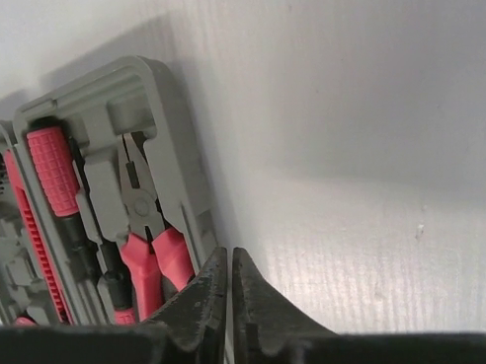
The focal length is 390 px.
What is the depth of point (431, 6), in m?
0.13
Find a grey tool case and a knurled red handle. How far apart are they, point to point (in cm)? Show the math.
Grey tool case: at (18, 253), depth: about 30.5 cm
Knurled red handle: at (50, 154), depth: about 22.6 cm
Gap in the image plane: about 9.2 cm
Depth gap = 30.5 - 22.6 = 7.9 cm
Distance = sqrt(gap in the image plane^2 + depth gap^2) = sqrt(9.2^2 + 7.9^2) = 12.1 cm
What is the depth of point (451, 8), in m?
0.13
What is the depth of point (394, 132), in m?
0.15
